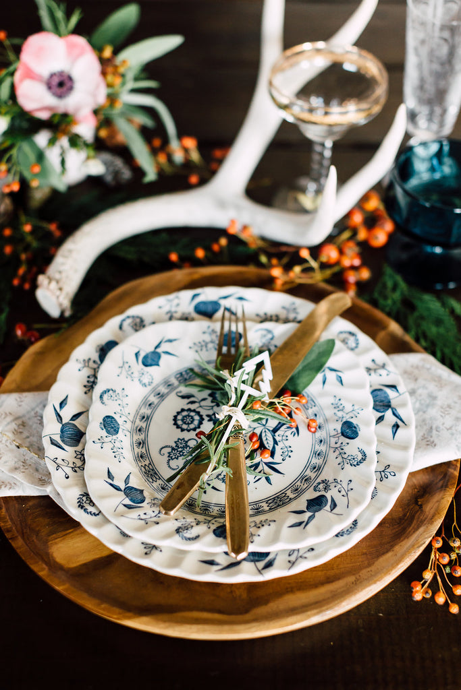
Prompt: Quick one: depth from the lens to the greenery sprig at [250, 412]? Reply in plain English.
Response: Looks like 23.8 in.

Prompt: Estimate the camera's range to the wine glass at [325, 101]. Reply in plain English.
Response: Maybe 32.3 in.

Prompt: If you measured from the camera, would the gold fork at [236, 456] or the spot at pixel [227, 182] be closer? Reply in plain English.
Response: the gold fork at [236, 456]

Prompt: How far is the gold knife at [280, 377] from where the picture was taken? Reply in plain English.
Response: It's roughly 24.6 in from the lens.

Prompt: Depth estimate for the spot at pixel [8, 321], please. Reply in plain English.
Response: 29.3 in.

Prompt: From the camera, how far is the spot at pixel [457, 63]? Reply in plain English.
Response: Looks like 31.5 in.

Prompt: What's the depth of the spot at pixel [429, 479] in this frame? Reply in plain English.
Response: Close to 23.9 in.

